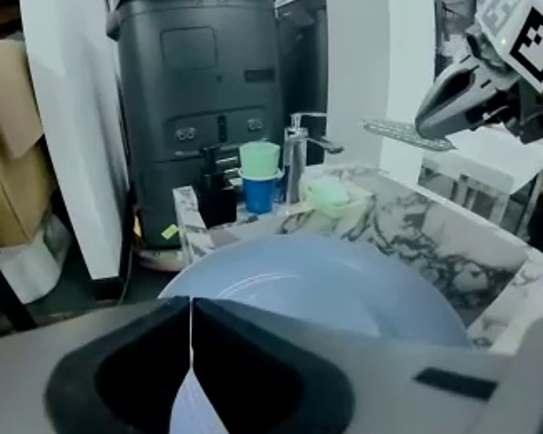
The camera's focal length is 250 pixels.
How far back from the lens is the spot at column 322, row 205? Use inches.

Roughly 19.1 inches.

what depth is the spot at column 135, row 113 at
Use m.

Roughly 0.636 metres.

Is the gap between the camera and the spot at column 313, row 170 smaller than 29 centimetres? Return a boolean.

False

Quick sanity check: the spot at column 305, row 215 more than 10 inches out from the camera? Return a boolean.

True

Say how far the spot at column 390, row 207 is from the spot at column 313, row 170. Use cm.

Roughly 18.0 centimetres.

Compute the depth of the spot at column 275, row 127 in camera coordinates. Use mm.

Roughly 847 millimetres.

